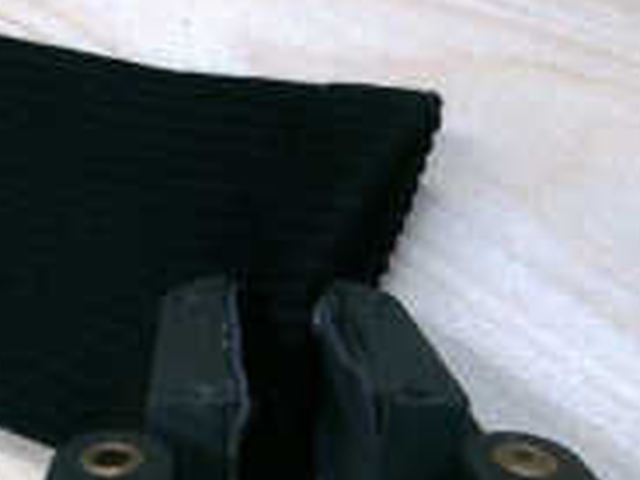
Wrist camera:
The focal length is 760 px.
Query: Distance between point (537, 109) and point (36, 283) please
Use inches. Roughly is fine.
Result: roughly 4 inches
Query: What's the depth to point (36, 283)? Use inches. Roughly is fine.
Result: roughly 5 inches
Query: Point (533, 15) closer than point (460, 363)?
Result: no
Query: How far are point (460, 363) and point (533, 15) from each other? Use inches. Roughly is fine.
Result: roughly 3 inches
Query: What's the range from the camera to point (8, 151)? Use inches. Roughly is fine.
Result: roughly 5 inches
Query: Looking at this photo, what's the depth of point (537, 109)? Use inches. Roughly is fine.
Result: roughly 6 inches
